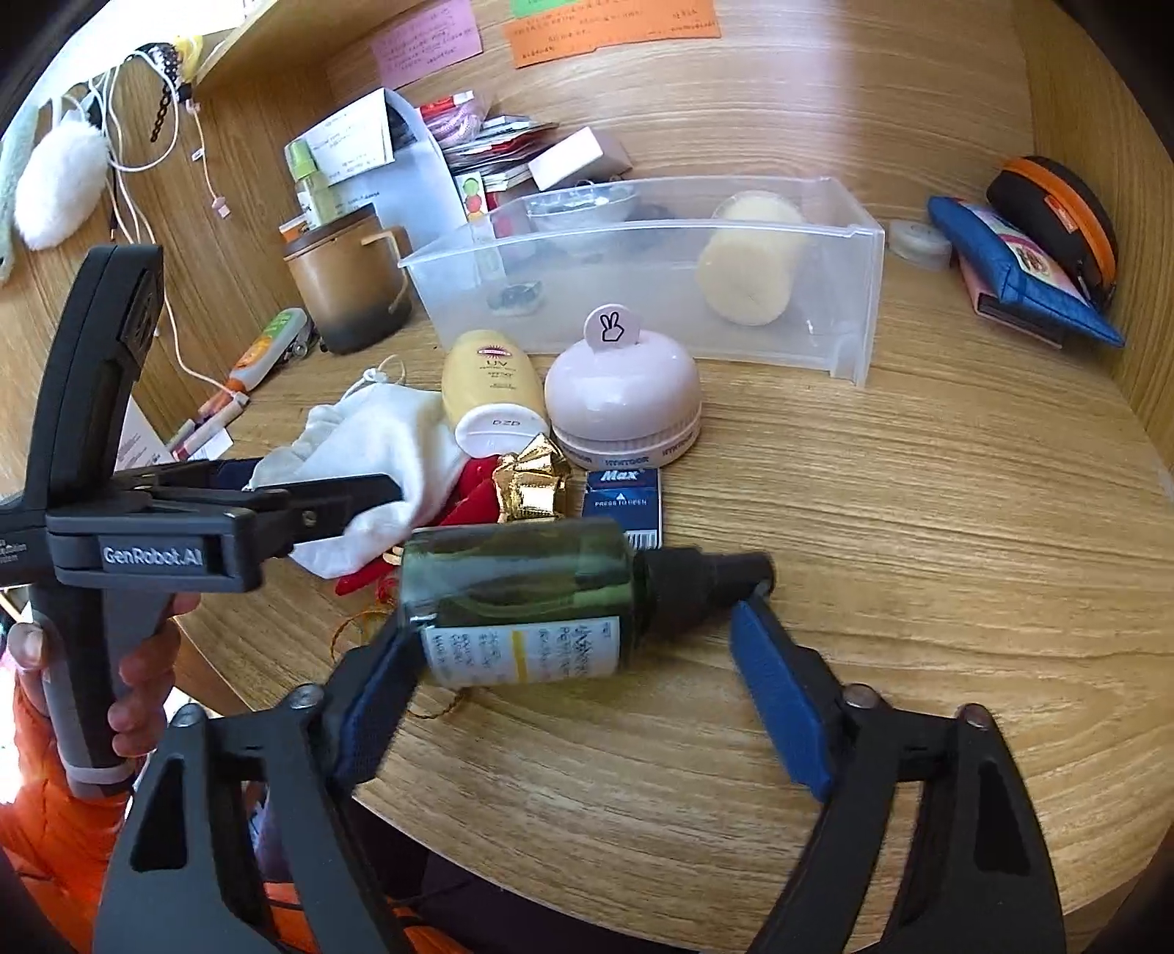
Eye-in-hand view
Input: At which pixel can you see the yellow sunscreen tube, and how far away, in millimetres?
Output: (494, 392), 177 mm
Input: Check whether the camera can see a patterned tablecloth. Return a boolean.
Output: false
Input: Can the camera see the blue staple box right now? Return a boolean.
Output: true
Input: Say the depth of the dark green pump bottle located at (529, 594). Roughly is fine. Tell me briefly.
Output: Around 95 mm.
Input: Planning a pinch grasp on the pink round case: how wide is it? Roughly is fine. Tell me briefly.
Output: Something like 62 mm.
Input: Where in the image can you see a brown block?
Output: This image doesn't seem to have a brown block in it.
